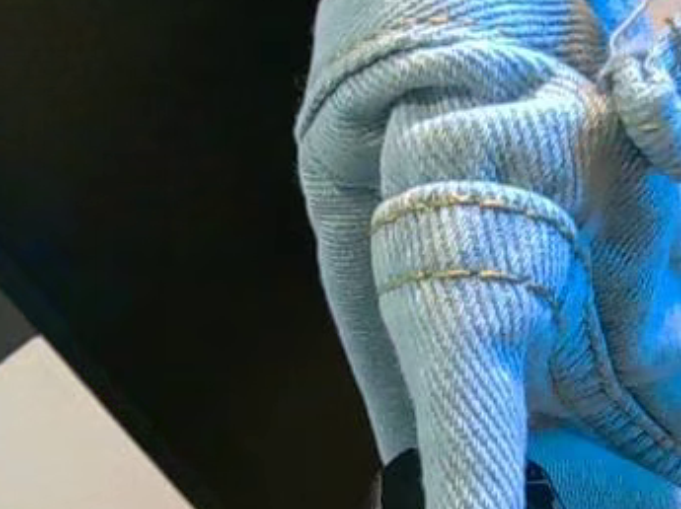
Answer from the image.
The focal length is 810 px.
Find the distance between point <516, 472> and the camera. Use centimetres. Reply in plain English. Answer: I'd say 6.9 centimetres.
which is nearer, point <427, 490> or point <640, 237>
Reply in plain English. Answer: Point <427, 490> is nearer.
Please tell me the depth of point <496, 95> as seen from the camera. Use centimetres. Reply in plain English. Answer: 8.7 centimetres, roughly.
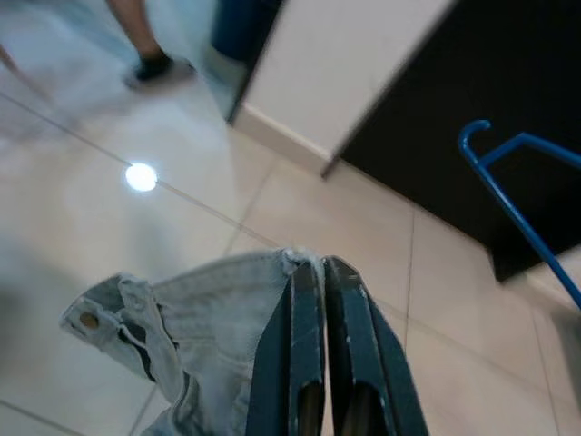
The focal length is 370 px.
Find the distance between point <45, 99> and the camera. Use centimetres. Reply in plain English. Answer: I'd say 92.3 centimetres.
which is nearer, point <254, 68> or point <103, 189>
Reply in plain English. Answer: Point <103, 189> is nearer.
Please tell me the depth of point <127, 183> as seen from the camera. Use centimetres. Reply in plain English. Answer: 90.1 centimetres, roughly.
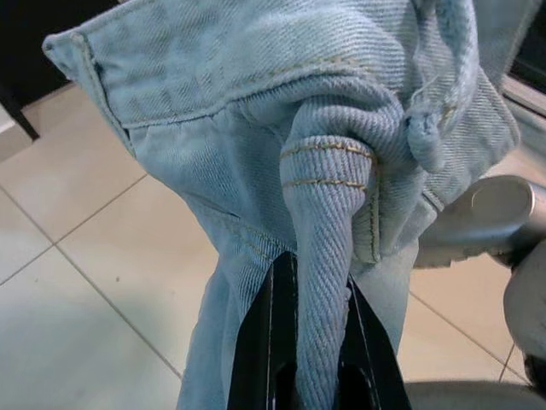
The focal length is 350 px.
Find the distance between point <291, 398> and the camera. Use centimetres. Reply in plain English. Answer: I'd say 6.2 centimetres.
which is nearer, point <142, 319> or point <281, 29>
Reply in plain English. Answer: Point <281, 29> is nearer.
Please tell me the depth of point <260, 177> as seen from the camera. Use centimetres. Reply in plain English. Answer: 10.4 centimetres, roughly.
